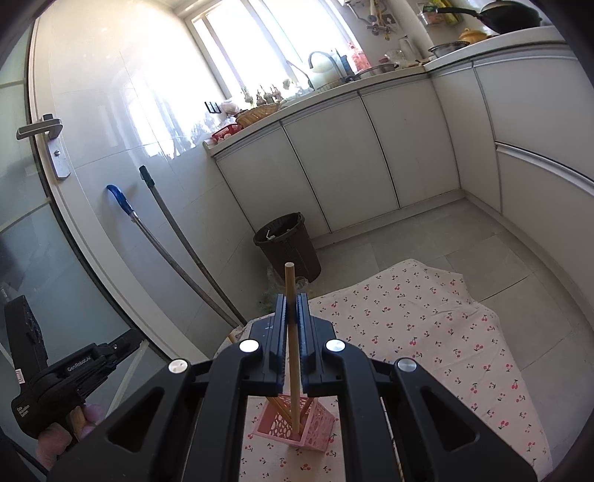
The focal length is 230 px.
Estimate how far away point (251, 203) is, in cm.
120.9
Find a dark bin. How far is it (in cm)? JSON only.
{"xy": [291, 243], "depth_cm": 98.9}
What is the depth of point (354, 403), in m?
0.05
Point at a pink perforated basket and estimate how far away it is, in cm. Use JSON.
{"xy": [318, 421], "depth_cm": 24.9}
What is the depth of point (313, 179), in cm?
110.6
